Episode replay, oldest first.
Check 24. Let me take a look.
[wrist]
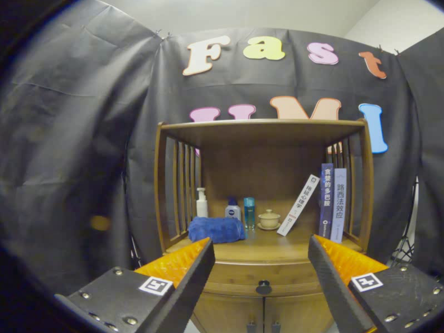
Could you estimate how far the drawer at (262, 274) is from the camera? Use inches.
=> Depth: 14 in.
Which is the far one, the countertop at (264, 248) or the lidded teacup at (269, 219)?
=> The lidded teacup is farther.
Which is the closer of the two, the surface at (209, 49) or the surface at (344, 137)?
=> Should be the surface at (344, 137).
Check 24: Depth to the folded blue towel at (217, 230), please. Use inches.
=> That's 20 in.
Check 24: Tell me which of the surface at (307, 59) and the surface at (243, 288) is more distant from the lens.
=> The surface at (307, 59) is farther.
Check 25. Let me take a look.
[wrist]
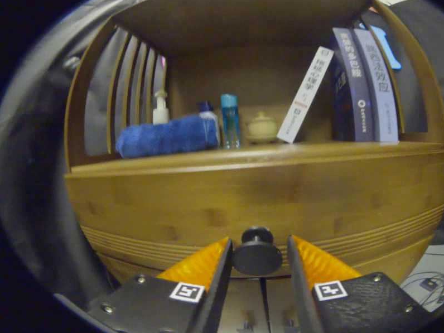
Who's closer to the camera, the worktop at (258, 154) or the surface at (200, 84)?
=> The worktop at (258, 154) is nearer the lens.
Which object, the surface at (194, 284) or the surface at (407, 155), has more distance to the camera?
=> The surface at (407, 155), it's more distant.
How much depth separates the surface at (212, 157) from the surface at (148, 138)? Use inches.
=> The surface at (148, 138) sits 4 in further back.
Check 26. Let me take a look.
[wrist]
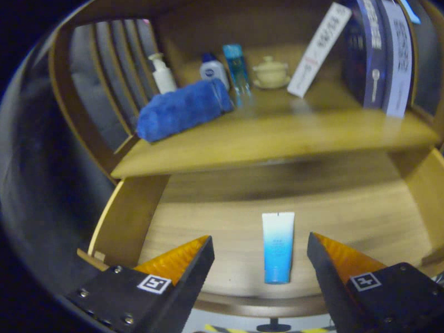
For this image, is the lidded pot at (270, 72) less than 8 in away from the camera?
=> Nope.
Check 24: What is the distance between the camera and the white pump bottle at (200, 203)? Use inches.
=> Looks like 27 in.
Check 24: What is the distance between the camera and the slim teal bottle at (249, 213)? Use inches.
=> The slim teal bottle at (249, 213) sits about 26 in away.
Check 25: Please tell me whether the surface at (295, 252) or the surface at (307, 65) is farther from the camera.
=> Looks like the surface at (307, 65).
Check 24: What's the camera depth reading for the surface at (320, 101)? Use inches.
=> Its depth is about 29 in.
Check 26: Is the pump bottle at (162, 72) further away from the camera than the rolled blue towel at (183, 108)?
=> Yep.
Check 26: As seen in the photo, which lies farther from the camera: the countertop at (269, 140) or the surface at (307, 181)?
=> The more distant is the surface at (307, 181).
